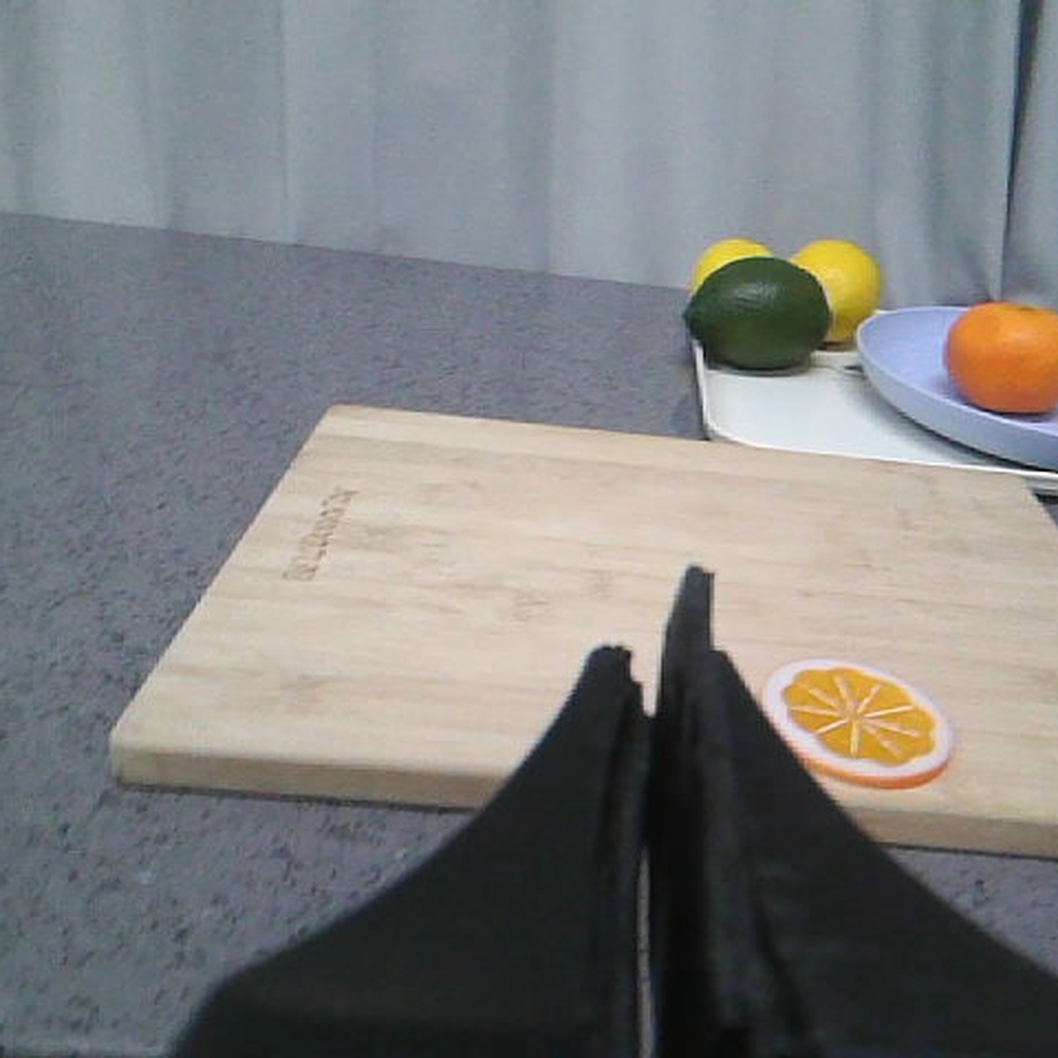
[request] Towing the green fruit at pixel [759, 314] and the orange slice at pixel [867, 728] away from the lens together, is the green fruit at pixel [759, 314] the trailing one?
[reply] No.
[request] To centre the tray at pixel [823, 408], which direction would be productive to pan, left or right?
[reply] Right.
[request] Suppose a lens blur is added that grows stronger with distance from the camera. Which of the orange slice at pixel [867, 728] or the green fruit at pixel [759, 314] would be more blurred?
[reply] The green fruit.
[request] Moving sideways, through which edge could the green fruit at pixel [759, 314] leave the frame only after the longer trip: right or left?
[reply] Left.
